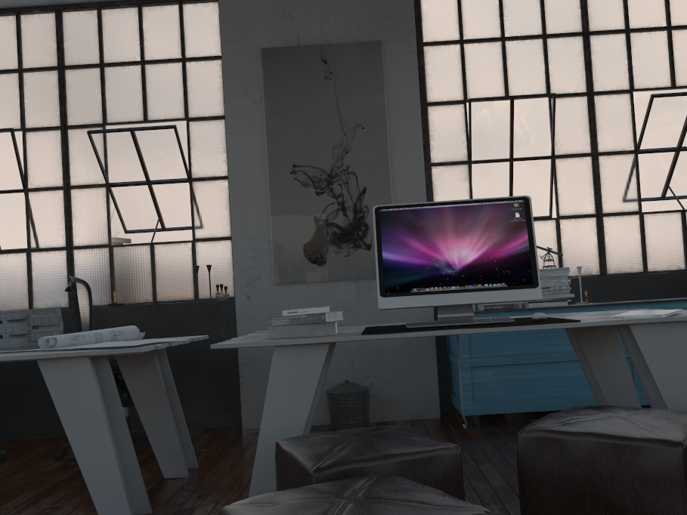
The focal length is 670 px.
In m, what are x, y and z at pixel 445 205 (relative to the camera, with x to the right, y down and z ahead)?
(0.46, -0.24, 3.02)

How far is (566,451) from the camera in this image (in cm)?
185

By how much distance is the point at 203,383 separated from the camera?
15.6 ft

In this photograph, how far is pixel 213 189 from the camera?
197 inches

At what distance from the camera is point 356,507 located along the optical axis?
1331 mm

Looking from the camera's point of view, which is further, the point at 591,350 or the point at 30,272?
the point at 30,272

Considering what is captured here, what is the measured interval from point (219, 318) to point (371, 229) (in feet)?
4.12

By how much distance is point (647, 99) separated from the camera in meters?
32.5

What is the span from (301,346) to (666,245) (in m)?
3.41

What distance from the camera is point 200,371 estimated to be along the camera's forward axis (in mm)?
4752

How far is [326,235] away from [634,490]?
10.2 feet

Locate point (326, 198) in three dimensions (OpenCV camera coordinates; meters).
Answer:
(-0.11, -0.41, 4.62)

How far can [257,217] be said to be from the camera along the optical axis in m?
4.65

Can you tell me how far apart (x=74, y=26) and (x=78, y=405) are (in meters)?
3.54

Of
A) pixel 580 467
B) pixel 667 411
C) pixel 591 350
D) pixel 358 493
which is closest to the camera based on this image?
pixel 358 493

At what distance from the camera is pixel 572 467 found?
1.83m

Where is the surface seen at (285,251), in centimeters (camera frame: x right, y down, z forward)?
(-40, -4, 461)

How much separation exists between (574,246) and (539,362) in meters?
1.17

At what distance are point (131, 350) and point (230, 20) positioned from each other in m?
2.97

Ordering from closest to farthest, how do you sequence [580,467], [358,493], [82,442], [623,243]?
[358,493], [580,467], [82,442], [623,243]

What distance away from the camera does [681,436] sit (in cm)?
171

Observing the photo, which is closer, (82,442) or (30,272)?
(82,442)

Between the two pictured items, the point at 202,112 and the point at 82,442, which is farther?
the point at 202,112
